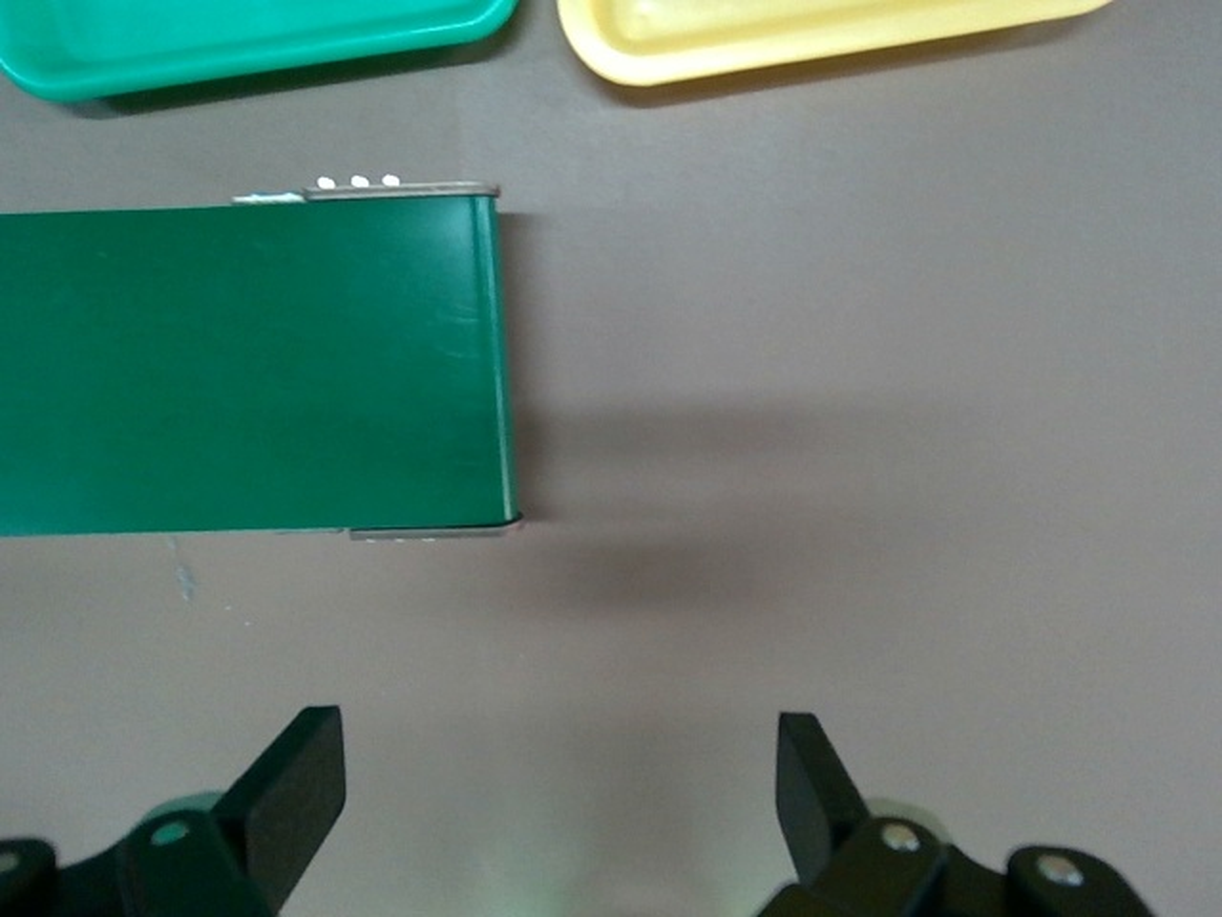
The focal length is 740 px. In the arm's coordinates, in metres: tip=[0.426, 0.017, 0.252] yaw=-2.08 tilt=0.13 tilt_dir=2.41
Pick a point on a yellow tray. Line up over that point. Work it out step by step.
Yellow tray: at (642, 42)
Going straight down, the gripper lands at: (604, 457)
Gap right in the picture ≈ 0.021 m
Gap up in the picture ≈ 0.206 m
Picture right, in the arm's axes = (cos(yaw), sin(yaw)) = (cos(-2.08), sin(-2.08)) = (-0.487, -0.873)
Picture up, in the arm's axes = (-sin(yaw), cos(yaw)) = (0.873, -0.487)
Move = gap right · picture right + gap up · picture up = 0.021 · (-0.487, -0.873) + 0.206 · (0.873, -0.487) = (0.170, -0.119) m
Goal = tip + move = (0.426, 0.017) + (0.170, -0.119) = (0.596, -0.102) m
Distance to move = √(0.170² + (-0.119)²) = 0.208 m
Lined up to begin with (within 0.02 m)? 0.208 ≥ 0.02, so no
